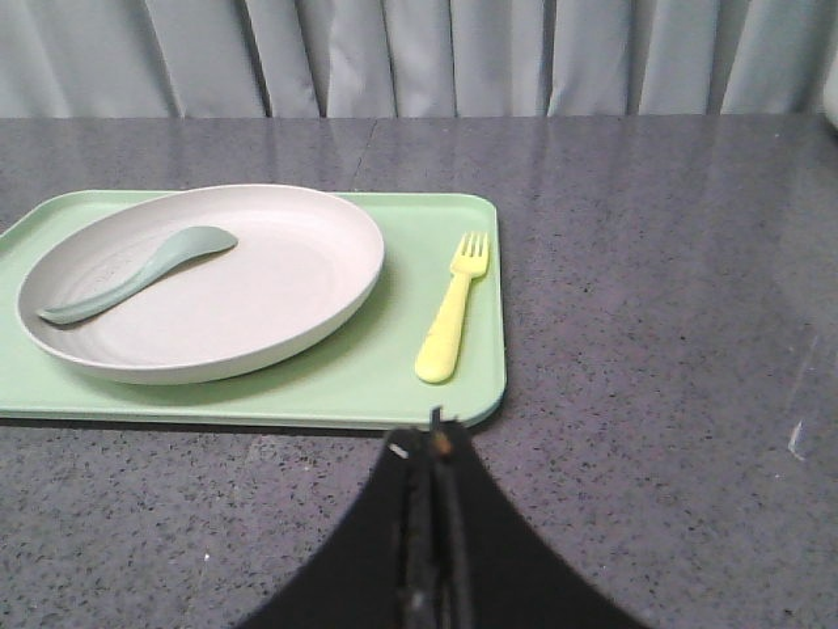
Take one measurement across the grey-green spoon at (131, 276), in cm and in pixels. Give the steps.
Actual span ≈ 13.5 cm
Opposite edges: (44, 320), (224, 230)
Apparent span = √((224 - 44)² + (320 - 230)²) = 201 px
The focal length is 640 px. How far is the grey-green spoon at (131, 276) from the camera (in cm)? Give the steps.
Distance from the camera = focal length · actual span / apparent span = 640 · 13.5 / 201 = 43.0 cm
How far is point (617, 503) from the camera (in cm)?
28.5
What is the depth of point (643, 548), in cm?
26.7
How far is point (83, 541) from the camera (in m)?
0.28
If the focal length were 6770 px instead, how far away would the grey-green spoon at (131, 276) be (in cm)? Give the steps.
Distance from the camera = focal length · actual span / apparent span = 6770 · 13.5 / 201 = 454.7 cm
